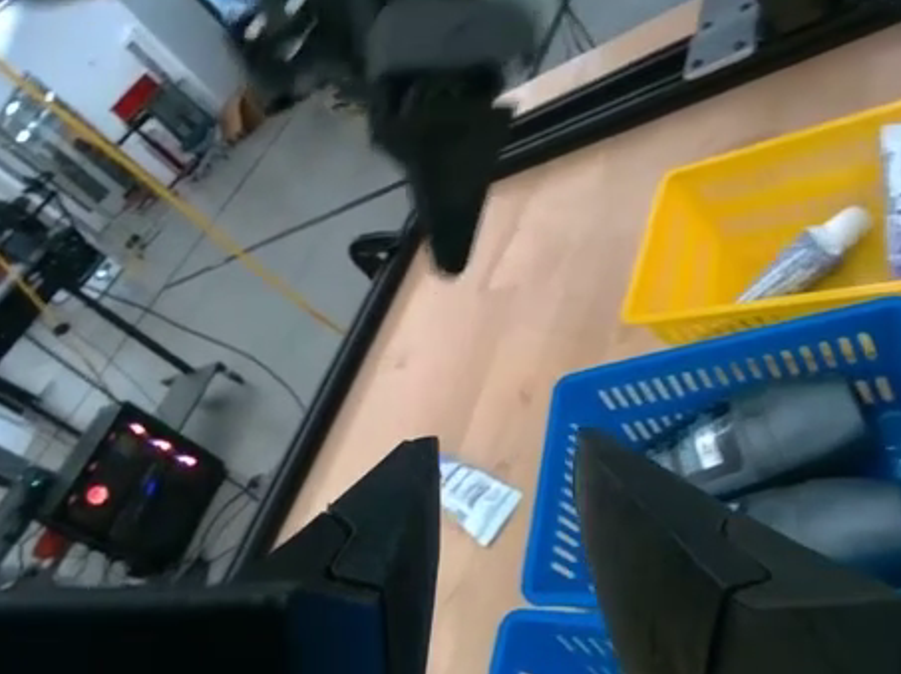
Depth-wise, along the approach, the small white tube at column 480, row 500 lies in front of the fingers by 0.22 m.
Depth-wise, along the approach, the blue bin at column 864, row 342 lies in front of the fingers by 0.14 m.
The lateral move that lines the hand up with the blue bin at column 864, row 342 is 0.15 m right.
